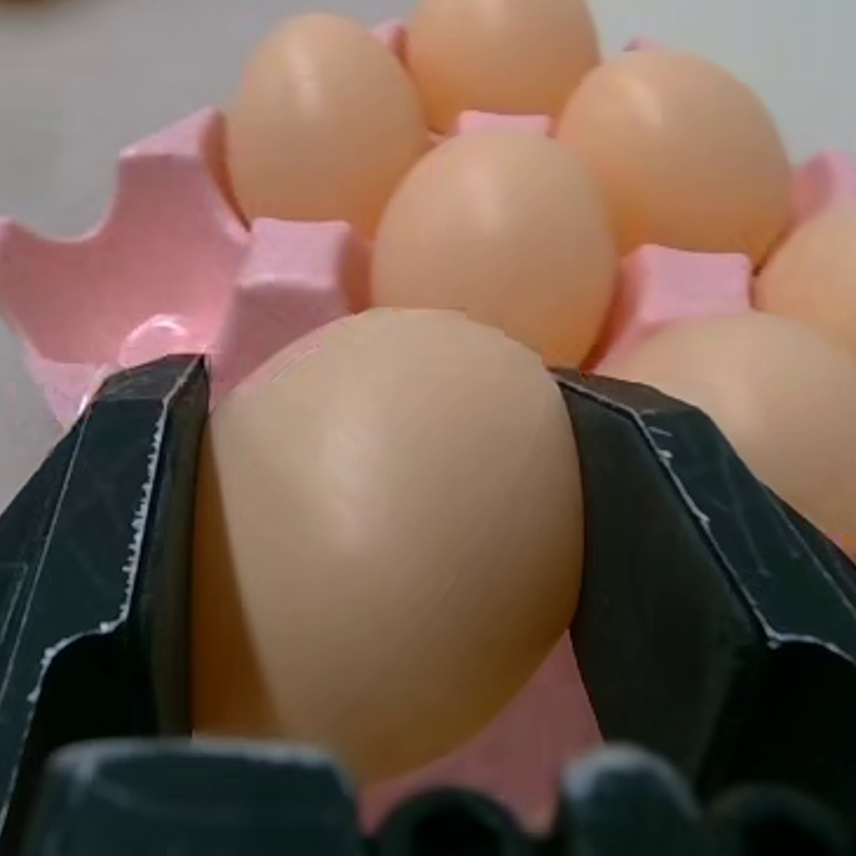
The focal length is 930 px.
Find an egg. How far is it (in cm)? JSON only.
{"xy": [388, 561], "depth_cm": 7.5}
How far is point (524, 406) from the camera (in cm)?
8.6
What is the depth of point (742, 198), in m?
0.148
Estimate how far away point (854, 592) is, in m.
0.065
